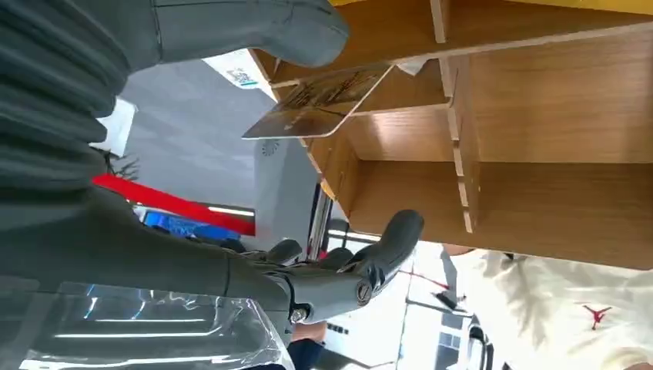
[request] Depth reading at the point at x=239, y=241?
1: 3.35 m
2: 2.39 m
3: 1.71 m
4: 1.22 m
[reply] 4
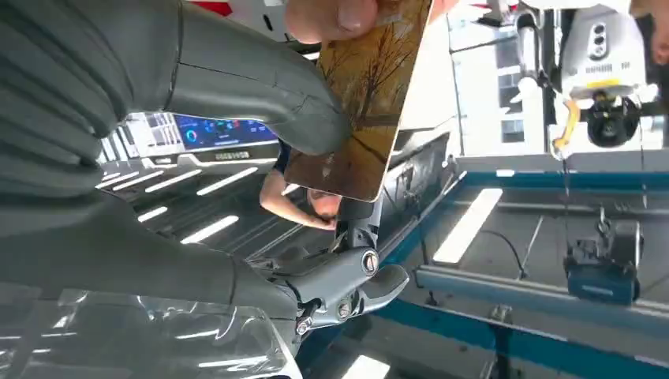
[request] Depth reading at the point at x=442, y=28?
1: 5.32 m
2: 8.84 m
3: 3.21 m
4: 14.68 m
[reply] 1
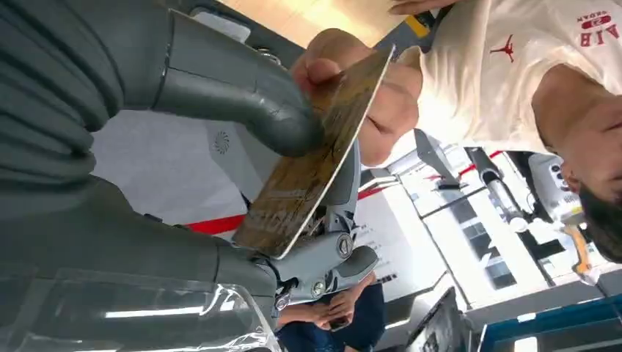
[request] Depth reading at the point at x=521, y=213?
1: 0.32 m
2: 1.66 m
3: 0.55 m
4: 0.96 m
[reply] 2
